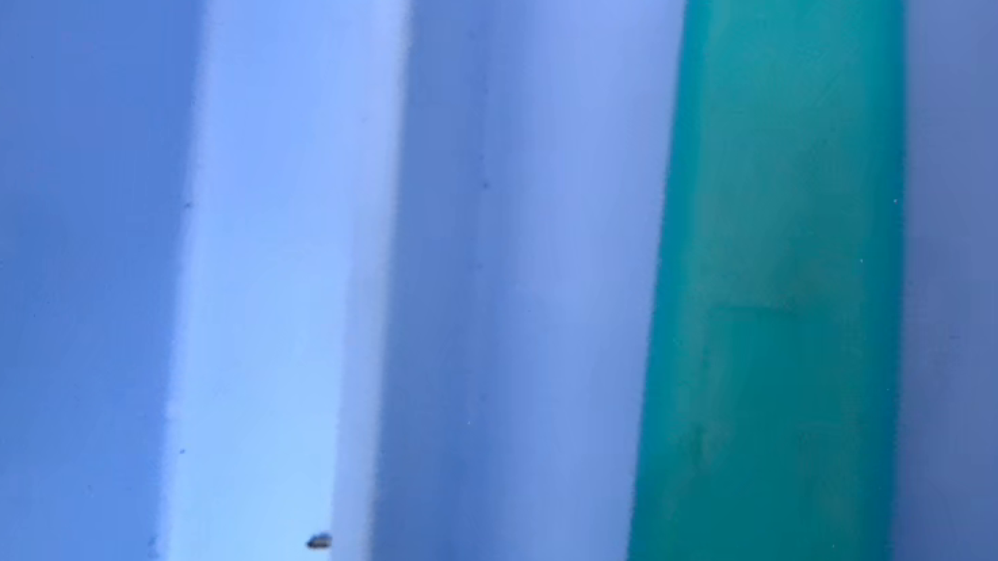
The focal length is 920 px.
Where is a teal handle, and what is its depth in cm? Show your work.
Position in the image: (764, 275)
Opposite edges: (646, 390), (897, 390)
Span in the image = 897 − 646 = 251 px
True span ≈ 2.8 cm
Distance = focal length × true span ÷ span in the image = 920 × 2.8 ÷ 251 = 10.3 cm
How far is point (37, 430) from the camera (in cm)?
16.8
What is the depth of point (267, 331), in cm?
20.1
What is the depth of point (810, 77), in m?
0.106
